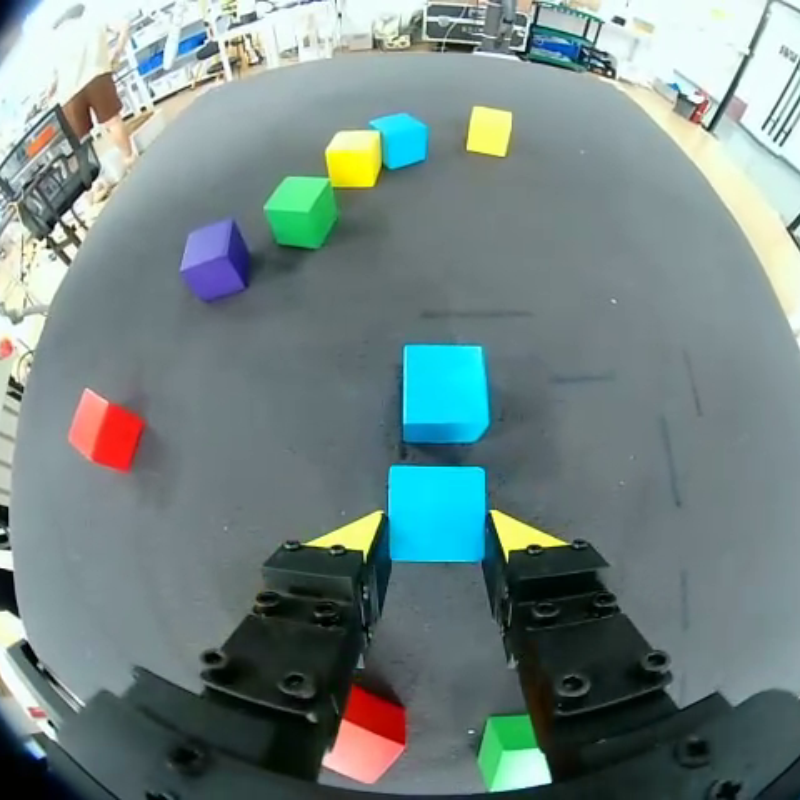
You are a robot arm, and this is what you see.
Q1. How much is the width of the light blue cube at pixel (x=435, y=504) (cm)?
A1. Somewhere near 2.9cm.

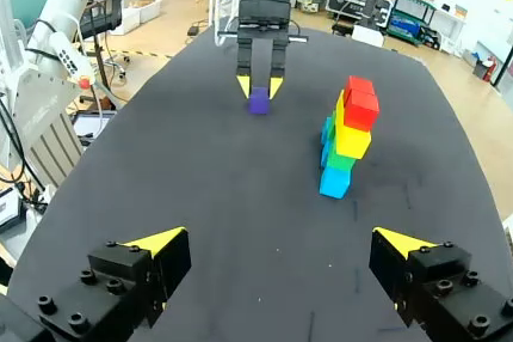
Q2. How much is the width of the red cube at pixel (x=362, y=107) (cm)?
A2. Somewhere near 3.5cm.

